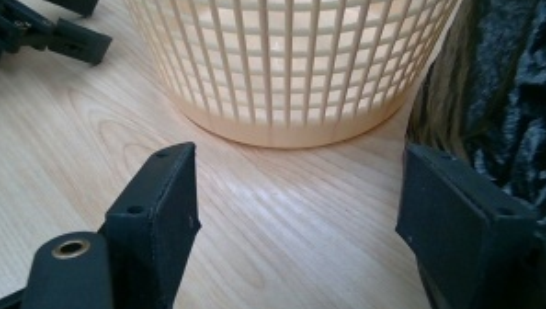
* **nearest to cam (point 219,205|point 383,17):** point 383,17
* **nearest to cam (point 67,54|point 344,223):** point 344,223
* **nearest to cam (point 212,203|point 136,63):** point 212,203
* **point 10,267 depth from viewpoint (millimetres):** 199
